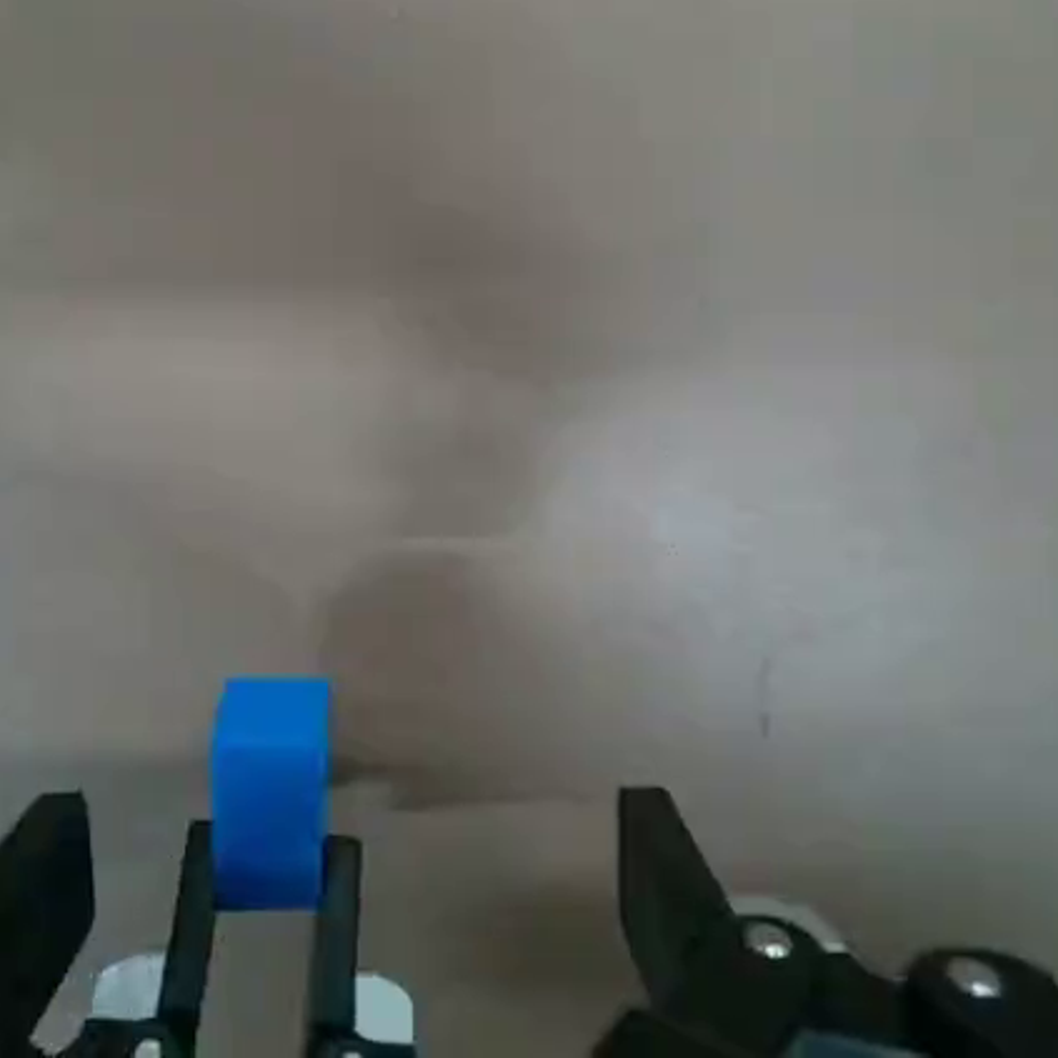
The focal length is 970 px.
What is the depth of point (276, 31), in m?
0.16
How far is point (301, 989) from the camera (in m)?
0.23
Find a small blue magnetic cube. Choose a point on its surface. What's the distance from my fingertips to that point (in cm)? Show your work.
Where the fingertips would meet: at (362, 801), depth ≈ 15.6 cm
Small blue magnetic cube: at (271, 734), depth ≈ 14.0 cm
Forward = object depth - fingertip depth = 14.0 - 15.6 = -1.6 cm
Right of the fingertips ≈ -1.2 cm
Down from the fingertips ≈ -1.5 cm
Distance = √(forward² + right² + down²) = √((-1.6)² + (-1.2)² + (-1.5)²) = 2.5 cm
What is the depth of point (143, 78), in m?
0.17
